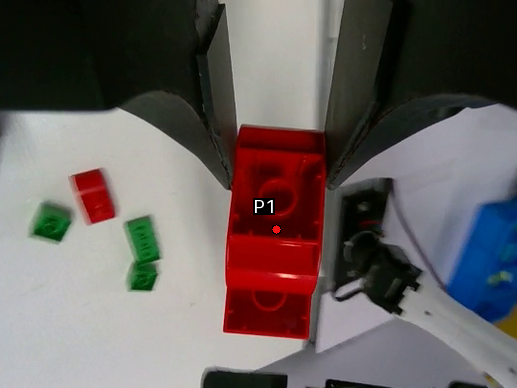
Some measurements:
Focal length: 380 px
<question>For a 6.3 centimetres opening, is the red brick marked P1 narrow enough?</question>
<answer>yep</answer>
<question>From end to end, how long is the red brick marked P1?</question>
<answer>The object referred to as the red brick marked P1 is roughly 7.6 centimetres long.</answer>
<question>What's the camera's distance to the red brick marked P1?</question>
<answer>In this image, the depth of the red brick marked P1 is roughly 12.6 centimetres.</answer>
